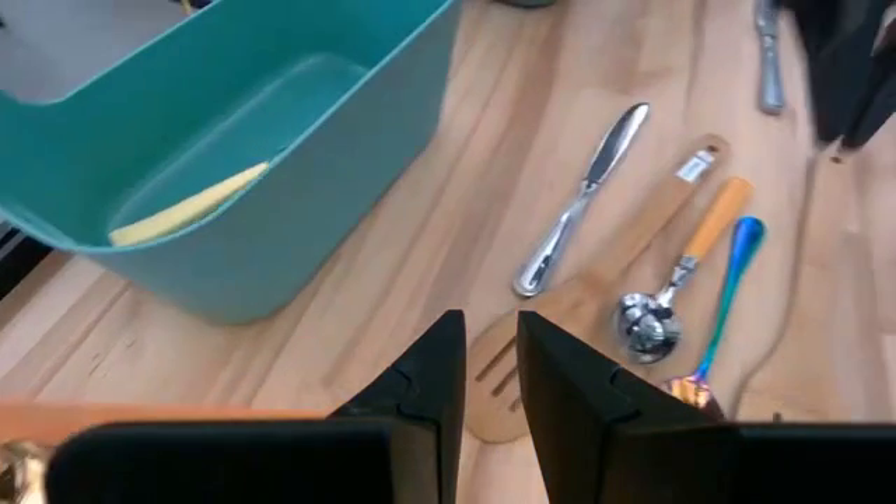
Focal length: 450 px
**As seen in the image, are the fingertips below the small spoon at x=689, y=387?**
no

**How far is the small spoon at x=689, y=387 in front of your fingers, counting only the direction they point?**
~0.121 meters

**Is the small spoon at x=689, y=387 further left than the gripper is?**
no

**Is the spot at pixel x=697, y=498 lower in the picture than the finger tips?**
yes

